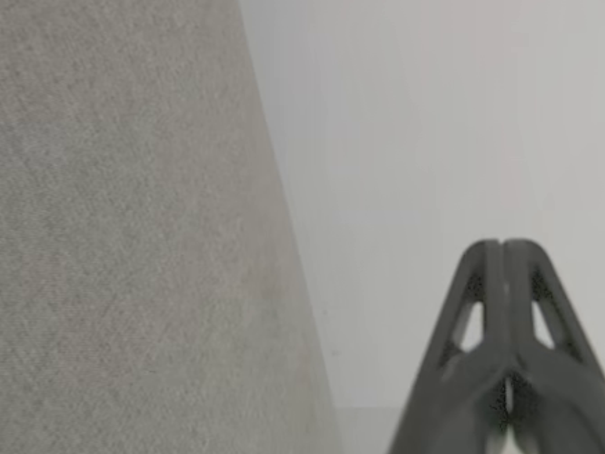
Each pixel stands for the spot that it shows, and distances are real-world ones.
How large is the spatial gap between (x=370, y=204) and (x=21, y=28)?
19.61 inches

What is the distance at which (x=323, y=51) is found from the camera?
0.596 m

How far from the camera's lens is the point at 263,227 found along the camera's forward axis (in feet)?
1.196

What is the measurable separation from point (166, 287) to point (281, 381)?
0.129 metres

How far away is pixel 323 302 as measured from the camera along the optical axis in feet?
2.623

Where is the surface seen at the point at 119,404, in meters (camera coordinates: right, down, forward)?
(-0.057, 0.058, 0.258)

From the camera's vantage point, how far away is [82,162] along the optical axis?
241mm

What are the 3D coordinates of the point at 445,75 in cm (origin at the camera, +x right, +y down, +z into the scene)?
(11.9, -13.1, 57.6)

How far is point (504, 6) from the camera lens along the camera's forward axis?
51.9cm

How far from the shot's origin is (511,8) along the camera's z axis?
51.8 centimetres

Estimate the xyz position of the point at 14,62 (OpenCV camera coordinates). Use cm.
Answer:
(-7.8, -4.7, 21.6)

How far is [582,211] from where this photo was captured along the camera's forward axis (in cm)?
62.1

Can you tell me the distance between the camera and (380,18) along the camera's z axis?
560 millimetres

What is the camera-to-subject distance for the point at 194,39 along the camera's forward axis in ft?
1.000

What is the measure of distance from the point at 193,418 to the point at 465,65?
382 mm

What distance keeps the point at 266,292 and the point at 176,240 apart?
91 millimetres

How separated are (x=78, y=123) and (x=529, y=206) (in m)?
0.488
